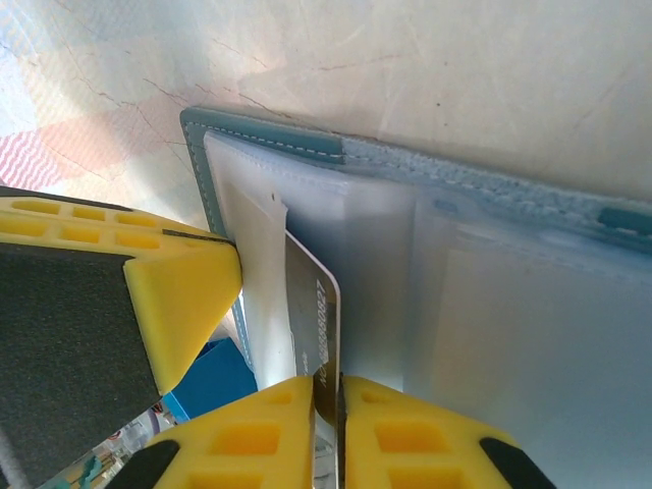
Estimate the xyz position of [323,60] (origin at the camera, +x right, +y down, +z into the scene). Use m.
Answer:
(0.000, -0.033, 0.071)

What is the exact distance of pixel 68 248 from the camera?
0.08 m

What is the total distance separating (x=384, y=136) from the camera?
70mm

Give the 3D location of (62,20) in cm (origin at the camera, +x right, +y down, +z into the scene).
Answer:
(-9.0, -7.9, 13.8)

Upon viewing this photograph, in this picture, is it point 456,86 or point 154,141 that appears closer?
point 456,86

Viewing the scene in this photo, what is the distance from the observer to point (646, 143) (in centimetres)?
4.6

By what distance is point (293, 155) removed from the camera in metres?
0.08

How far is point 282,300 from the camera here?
10.2cm

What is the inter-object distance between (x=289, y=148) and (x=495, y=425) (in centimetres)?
6.7

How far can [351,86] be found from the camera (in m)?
0.07

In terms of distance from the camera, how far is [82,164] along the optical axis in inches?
8.05

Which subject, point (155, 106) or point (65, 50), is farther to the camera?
point (65, 50)

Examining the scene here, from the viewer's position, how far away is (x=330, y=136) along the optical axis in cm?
7.6

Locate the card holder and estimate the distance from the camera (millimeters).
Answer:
(275, 138), 86 millimeters

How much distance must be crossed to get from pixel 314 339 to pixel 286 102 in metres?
0.05

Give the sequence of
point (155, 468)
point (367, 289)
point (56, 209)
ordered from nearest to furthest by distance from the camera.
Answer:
point (155, 468) → point (367, 289) → point (56, 209)

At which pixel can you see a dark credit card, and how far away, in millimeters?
(311, 306), 86 millimeters

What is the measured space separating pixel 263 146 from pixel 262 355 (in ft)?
0.25

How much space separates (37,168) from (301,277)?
0.29 m
